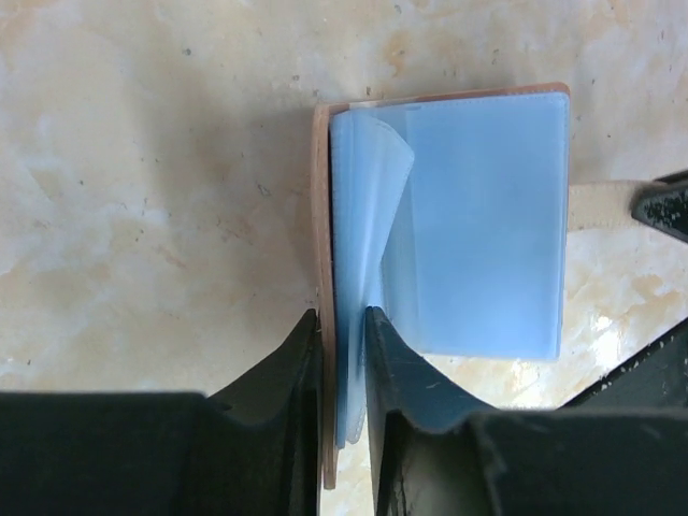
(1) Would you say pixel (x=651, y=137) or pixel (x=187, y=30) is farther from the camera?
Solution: pixel (x=651, y=137)
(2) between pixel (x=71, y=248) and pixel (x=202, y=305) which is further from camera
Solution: pixel (x=202, y=305)
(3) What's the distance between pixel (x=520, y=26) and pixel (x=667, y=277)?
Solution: about 0.189 m
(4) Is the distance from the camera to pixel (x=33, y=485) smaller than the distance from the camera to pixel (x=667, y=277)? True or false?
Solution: true
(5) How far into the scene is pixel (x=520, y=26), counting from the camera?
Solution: about 0.195 m
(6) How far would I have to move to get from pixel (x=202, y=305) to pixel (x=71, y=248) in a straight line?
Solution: about 0.045 m
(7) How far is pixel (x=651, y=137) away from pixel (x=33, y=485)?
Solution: about 0.298 m
